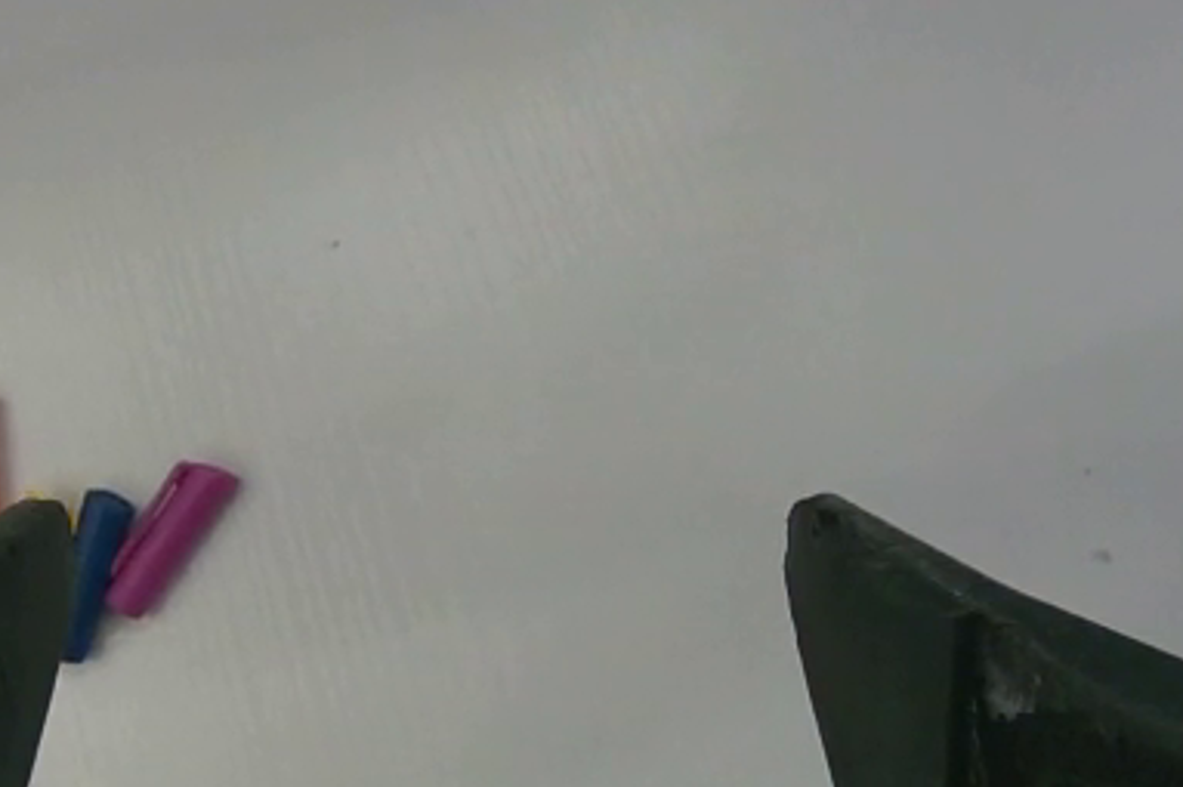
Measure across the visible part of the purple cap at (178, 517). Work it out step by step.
Actual size ~ 4.0 cm
Edge pixels: (118, 609), (212, 468)
Size in pixels = sqrt((212 - 118)**2 + (609 - 468)**2) = 169 px
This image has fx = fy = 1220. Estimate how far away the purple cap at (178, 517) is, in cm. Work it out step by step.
Distance from the camera = focal length * actual size / size in pixels = 1220 * 4.0 / 169 = 28.9 cm
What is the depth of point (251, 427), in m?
0.303
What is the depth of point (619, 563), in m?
0.293
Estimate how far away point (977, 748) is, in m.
0.098
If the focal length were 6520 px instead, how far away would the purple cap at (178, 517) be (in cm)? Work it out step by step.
Distance from the camera = focal length * actual size / size in pixels = 6520 * 4.0 / 169 = 154.3 cm
